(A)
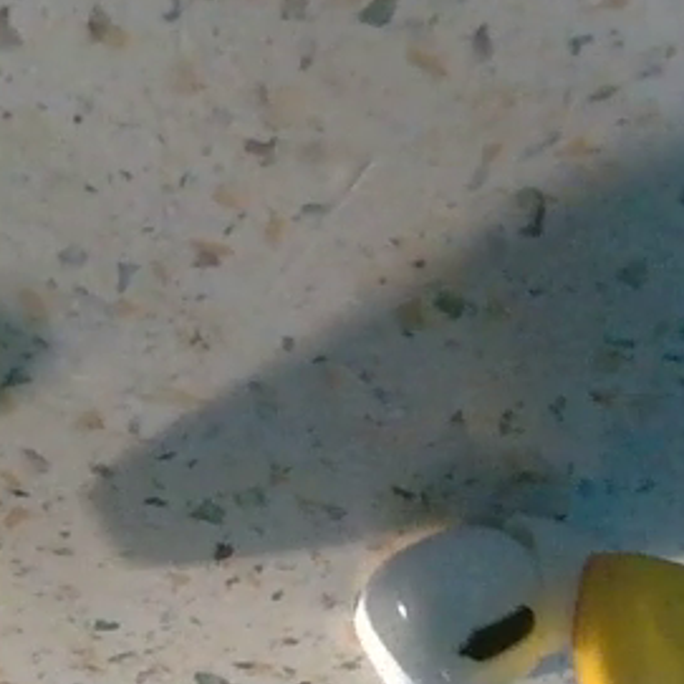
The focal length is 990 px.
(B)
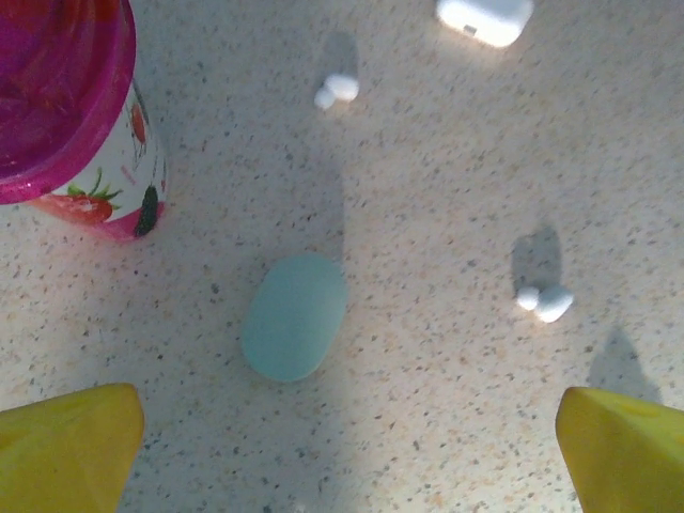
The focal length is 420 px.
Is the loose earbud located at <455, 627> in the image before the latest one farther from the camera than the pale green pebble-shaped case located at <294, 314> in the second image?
No
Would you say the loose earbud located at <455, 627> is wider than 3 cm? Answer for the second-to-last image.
No
